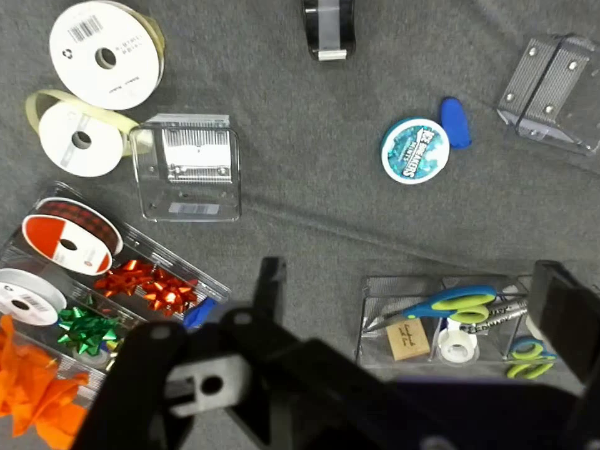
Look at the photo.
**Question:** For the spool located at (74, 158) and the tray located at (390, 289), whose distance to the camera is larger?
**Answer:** The tray.

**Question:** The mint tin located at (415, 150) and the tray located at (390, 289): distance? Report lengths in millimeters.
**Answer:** Roughly 208 mm.

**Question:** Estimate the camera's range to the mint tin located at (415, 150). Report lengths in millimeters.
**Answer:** Roughly 510 mm.

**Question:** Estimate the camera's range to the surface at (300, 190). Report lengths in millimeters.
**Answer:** Roughly 549 mm.

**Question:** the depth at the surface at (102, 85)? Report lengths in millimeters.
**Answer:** Roughly 466 mm.

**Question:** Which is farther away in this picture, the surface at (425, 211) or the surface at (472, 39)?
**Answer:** The surface at (425, 211).

